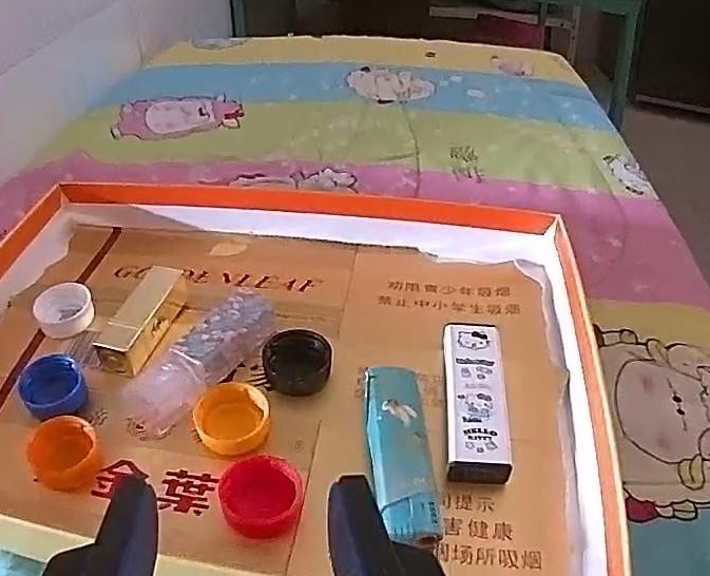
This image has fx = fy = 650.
Can you tell me whether the spot at x=680, y=26 or the shallow orange-rimmed cardboard tray at x=592, y=398 is closer to the camera? Answer: the shallow orange-rimmed cardboard tray at x=592, y=398
How far into the scene is the red plastic bottle cap at x=261, y=494, counting from the camera? Answer: 231mm
What's the as-the-crow-flies distance from the spot at x=685, y=285 to the red plastic bottle cap at x=261, y=494? Answer: 285mm
How far off is the teal plastic lighter at x=400, y=459 from whoever took this picture? Answer: 236mm
